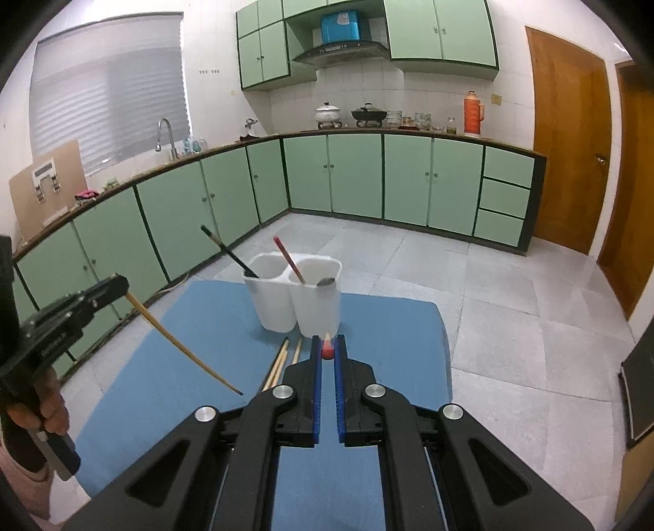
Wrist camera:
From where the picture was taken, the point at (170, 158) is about 1.61 meters away.
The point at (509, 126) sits 1.39 meters from the camera.
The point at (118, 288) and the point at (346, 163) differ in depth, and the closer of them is the point at (118, 288).
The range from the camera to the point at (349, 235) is 1.88 meters.
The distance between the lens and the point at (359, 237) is 1.82 meters.
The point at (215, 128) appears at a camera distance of 1.88 meters.
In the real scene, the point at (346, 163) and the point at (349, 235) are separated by 0.59 meters, point to point.
